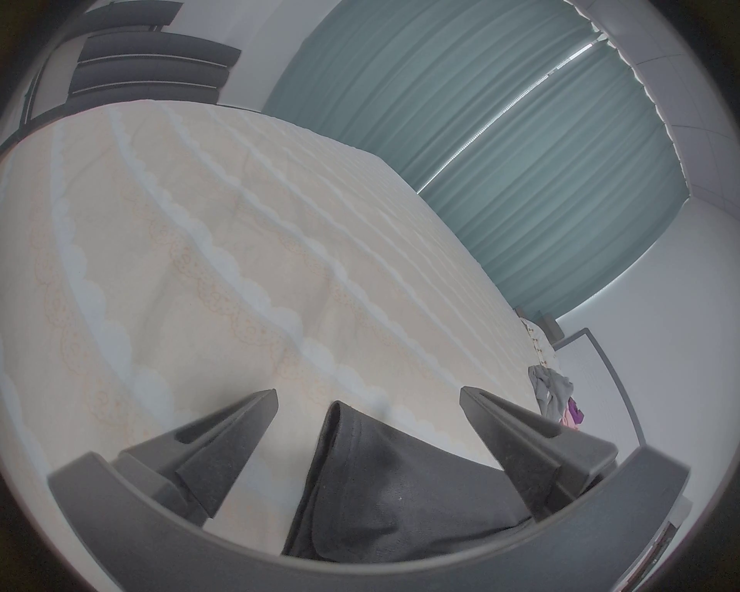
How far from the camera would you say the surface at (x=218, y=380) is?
0.079 meters
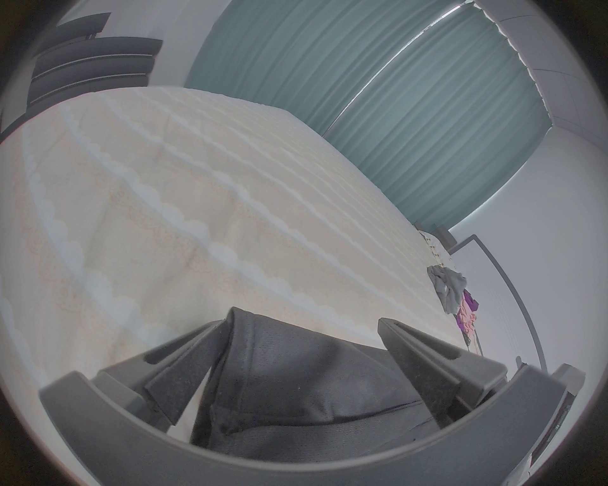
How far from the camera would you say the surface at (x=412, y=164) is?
1.277 meters
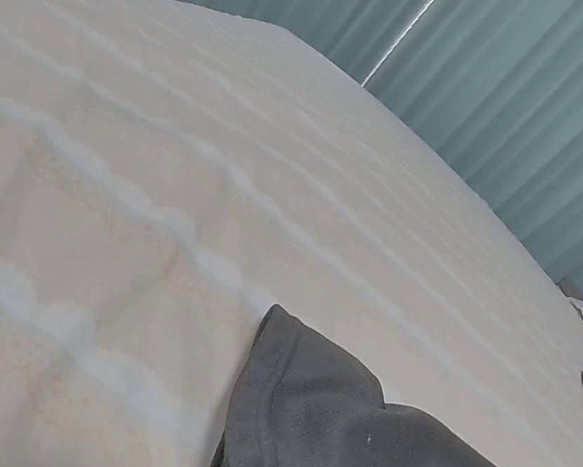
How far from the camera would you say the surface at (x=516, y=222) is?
1.592 meters
